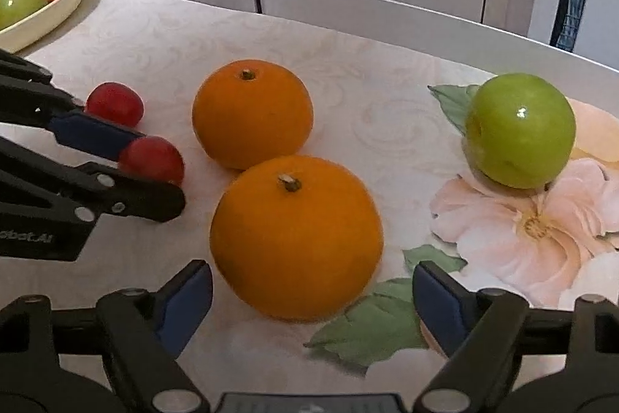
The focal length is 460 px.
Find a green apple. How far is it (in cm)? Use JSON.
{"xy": [519, 139], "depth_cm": 17.9}
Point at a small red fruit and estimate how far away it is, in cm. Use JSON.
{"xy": [154, 158], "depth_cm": 19.3}
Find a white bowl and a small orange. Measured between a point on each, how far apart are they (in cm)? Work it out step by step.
White bowl: pixel (18, 37), depth ≈ 32.8 cm
Small orange: pixel (253, 108), depth ≈ 19.9 cm
Difference in the image plane ≈ 24.0 cm
Depth difference = 32.8 - 19.9 = 12.9 cm
Straight-line distance = √(difference in the image plane² + depth difference²) = √(24.0² + 12.9²) = 27.2 cm
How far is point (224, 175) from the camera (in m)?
0.224
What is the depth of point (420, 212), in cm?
20.1
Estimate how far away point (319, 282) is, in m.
0.140
